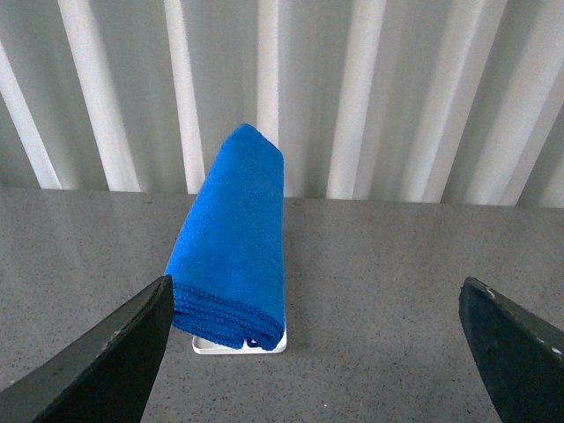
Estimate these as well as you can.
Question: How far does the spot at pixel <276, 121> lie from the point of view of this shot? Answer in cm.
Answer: 61.9

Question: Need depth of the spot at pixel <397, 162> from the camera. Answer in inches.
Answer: 28.2

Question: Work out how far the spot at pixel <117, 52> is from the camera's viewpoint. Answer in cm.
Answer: 57.5

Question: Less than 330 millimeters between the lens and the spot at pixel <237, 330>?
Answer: Yes

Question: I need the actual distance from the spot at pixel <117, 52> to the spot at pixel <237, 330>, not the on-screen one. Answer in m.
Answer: 0.529

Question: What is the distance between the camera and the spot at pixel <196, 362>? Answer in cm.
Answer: 38.4

